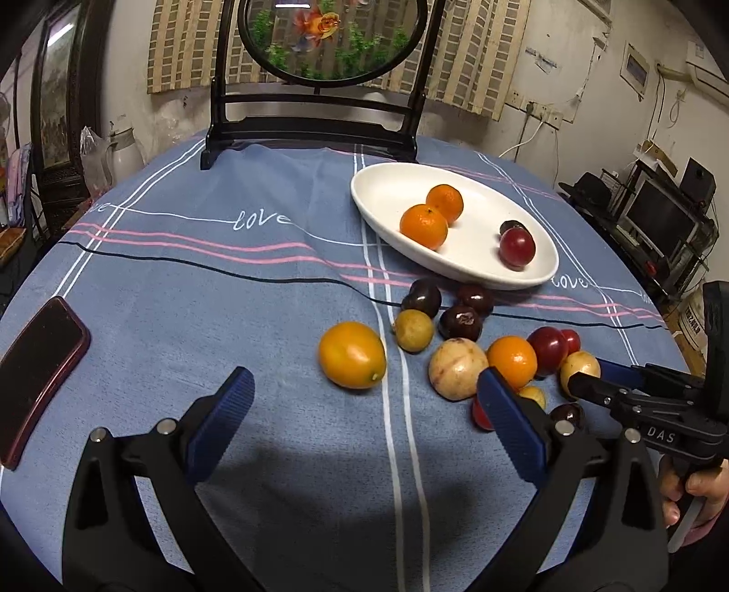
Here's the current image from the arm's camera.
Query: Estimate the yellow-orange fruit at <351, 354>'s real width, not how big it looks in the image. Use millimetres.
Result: 37 mm.
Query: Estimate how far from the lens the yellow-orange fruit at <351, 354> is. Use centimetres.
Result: 14.5 cm.
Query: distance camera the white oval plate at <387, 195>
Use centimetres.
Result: 33.2 cm.
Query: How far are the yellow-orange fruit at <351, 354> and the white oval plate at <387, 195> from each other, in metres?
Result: 0.243 m.
